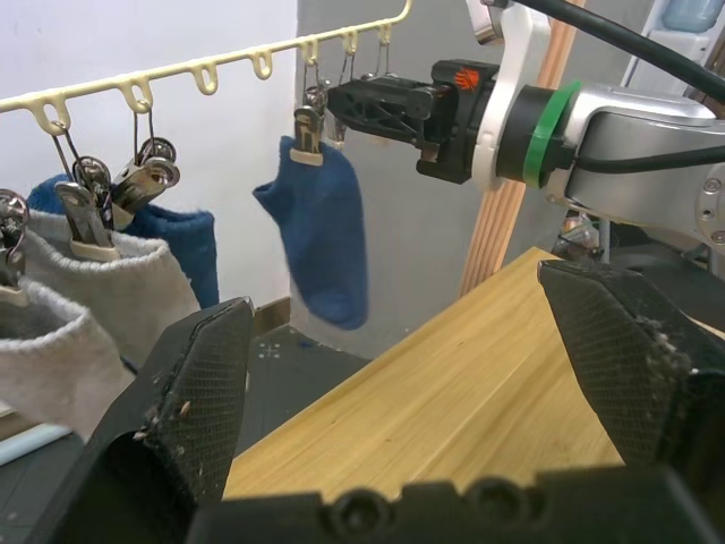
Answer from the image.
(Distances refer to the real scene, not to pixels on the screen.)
A straight line from the point at 672,415 to the point at 569,324 would be 0.033 meters long.
Of the point at 376,401 and the point at 642,409, the one with the larger depth is the point at 376,401.
Comparing how far the point at 692,441 and the point at 586,459 are from the camera, the farther is the point at 586,459.
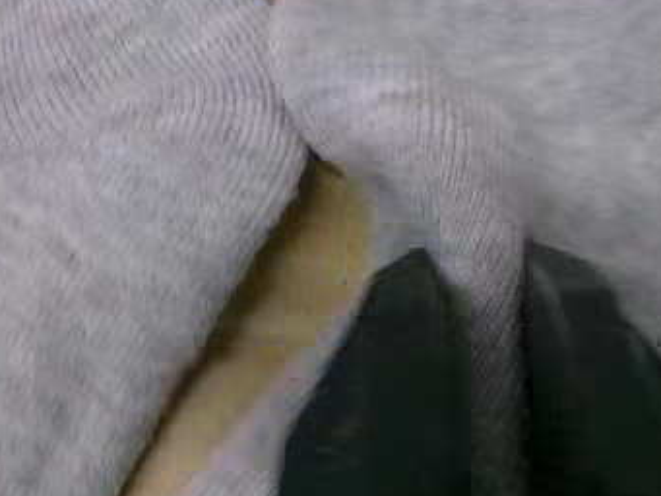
A straight line from the point at 111,146 to the point at 2,107 would be 0.022 meters long.
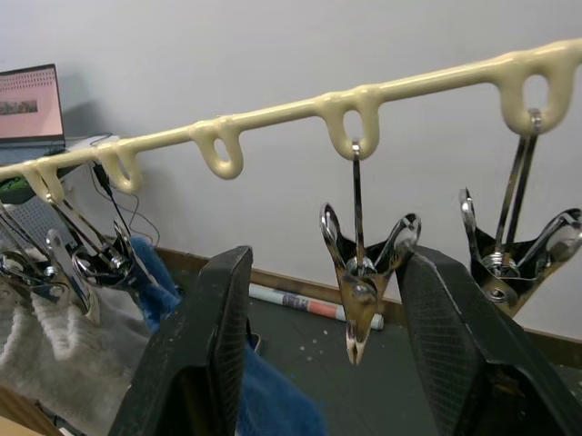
A straight line from the point at 450,396 to the point at 12,87 would be 1.337 meters long.
